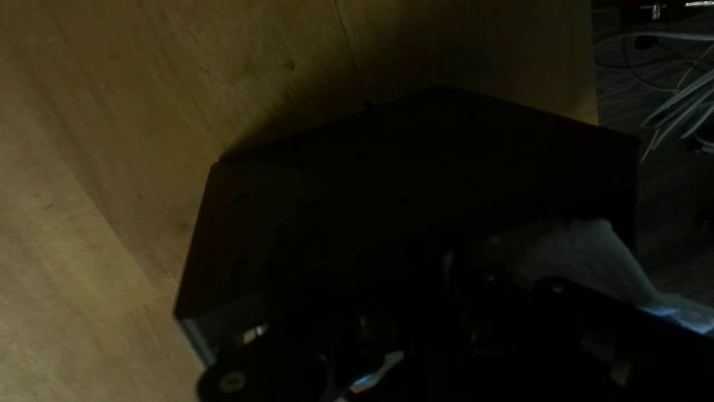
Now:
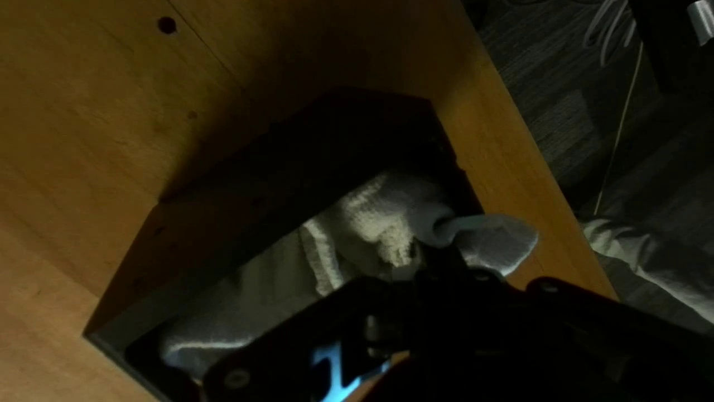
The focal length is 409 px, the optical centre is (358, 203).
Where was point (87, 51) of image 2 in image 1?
out of view
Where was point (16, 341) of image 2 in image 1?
[4, 252]
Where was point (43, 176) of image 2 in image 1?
[104, 78]
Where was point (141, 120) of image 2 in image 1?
[234, 52]
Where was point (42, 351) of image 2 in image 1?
[29, 272]
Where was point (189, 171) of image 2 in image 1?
[263, 124]
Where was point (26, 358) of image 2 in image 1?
[9, 274]
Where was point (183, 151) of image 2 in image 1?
[265, 100]
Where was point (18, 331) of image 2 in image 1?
[10, 242]
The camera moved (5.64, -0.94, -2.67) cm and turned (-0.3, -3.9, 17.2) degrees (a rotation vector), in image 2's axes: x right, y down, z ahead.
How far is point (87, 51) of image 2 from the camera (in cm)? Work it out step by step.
Same point in image 1: out of view, so can't triangulate
Estimated depth ≈ 21.6 cm
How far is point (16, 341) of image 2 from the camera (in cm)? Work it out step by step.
Same point in image 1: (4, 252)
Lens distortion: small
With the camera's turn undone = (4, 252) rotated by (0.3, 3.9, -17.2) degrees = (78, 340)
Disparity in x = 78 - 16 = 62 px
Pixels from centre = 78 - 358 = -280 px
Depth = (focal length × move right - pixels from centre × move ahead) / disparity = (409 × 5.64 - (-280) × (-2.67)) / 62 = (2306.76 - 747.6) / 62 = 1559.16 / 62 = 25.1 cm
